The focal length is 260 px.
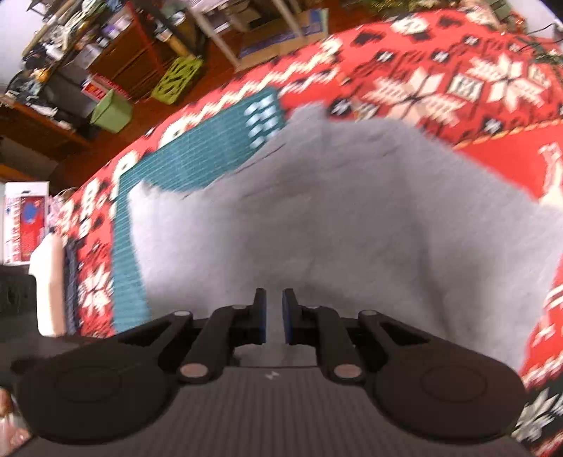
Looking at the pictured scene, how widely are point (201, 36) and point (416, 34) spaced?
1.614 metres

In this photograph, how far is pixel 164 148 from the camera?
354 millimetres

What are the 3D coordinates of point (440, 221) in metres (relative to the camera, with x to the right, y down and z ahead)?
(0.127, -0.006, 0.168)

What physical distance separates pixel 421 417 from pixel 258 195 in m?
0.215

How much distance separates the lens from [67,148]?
1.868 m

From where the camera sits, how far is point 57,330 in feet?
1.016

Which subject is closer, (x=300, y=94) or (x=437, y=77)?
(x=437, y=77)

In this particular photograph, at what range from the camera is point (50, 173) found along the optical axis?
2269 mm

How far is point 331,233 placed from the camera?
0.202 meters

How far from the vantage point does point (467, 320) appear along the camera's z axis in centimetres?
13.9

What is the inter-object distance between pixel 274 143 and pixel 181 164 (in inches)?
5.57

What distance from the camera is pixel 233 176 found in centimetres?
25.9

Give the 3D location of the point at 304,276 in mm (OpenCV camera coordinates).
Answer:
(26, 36, 201)

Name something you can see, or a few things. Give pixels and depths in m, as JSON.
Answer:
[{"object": "tablecloth", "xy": [440, 84], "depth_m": 0.197}, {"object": "mat", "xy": [197, 158], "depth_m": 0.311}, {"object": "cloth", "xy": [334, 225], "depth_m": 0.203}]

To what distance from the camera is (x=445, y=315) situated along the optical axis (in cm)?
14.7

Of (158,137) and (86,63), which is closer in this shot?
(158,137)

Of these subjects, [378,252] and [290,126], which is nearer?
[378,252]

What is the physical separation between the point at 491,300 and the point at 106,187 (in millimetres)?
556
